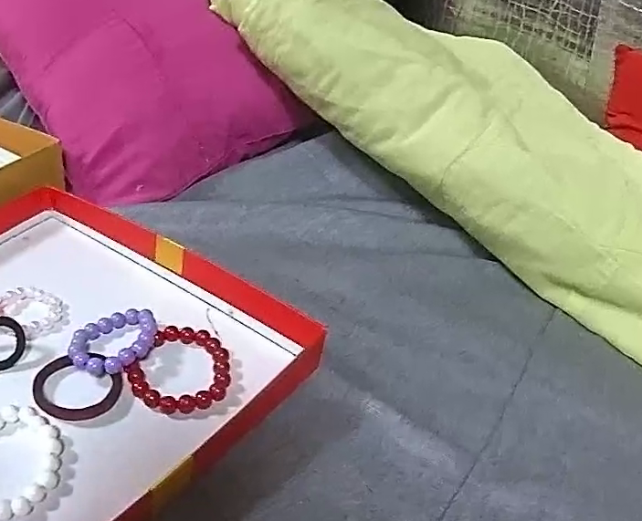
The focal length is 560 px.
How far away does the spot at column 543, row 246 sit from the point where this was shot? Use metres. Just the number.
0.436
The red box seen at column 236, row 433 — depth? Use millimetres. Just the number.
263
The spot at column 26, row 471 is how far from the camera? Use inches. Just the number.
8.9
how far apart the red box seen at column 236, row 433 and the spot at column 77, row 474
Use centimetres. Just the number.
8.1
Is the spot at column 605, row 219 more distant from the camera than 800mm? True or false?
false
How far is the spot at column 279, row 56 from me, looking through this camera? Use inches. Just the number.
19.3
